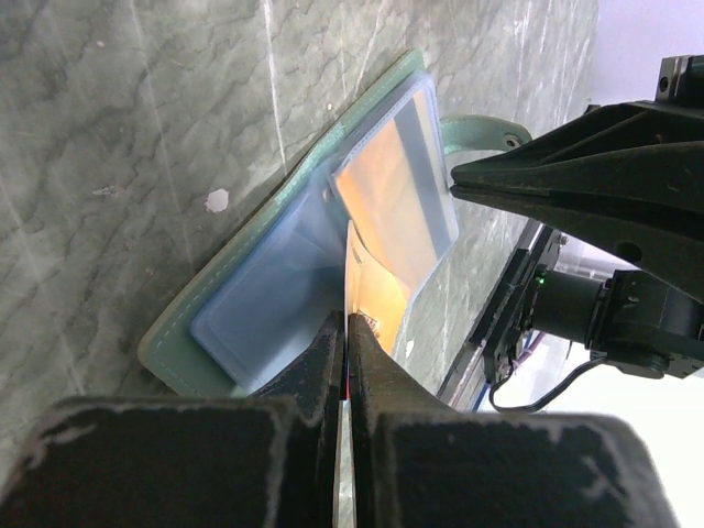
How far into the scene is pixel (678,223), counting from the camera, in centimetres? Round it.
14cm

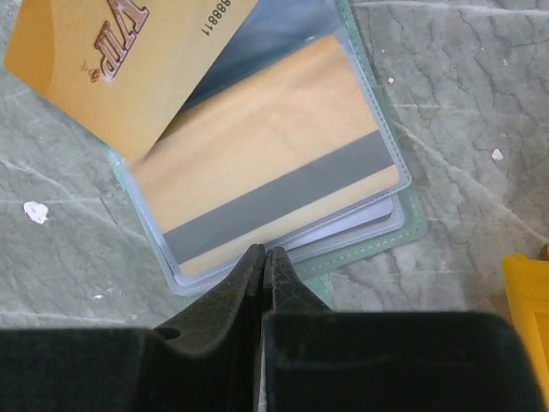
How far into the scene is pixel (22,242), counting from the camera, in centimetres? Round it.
18cm

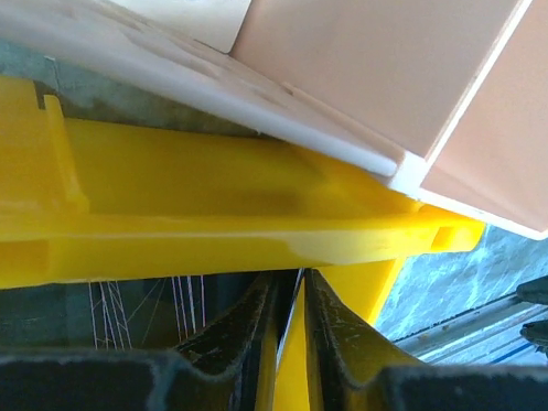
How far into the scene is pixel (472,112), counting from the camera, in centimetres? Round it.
13cm

